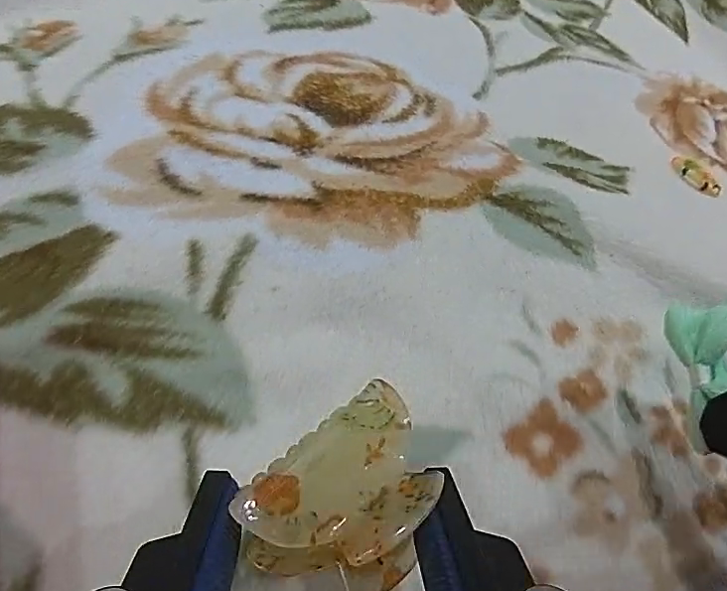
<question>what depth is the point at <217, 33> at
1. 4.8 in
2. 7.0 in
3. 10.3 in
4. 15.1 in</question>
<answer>3.</answer>
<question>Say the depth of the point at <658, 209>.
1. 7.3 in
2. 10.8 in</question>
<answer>2.</answer>
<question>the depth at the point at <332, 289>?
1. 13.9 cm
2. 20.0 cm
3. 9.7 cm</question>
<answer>2.</answer>
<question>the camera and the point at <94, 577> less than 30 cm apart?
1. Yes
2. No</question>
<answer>1.</answer>
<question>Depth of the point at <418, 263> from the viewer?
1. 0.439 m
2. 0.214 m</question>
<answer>2.</answer>
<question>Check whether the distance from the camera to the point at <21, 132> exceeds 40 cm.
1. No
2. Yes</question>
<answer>1.</answer>
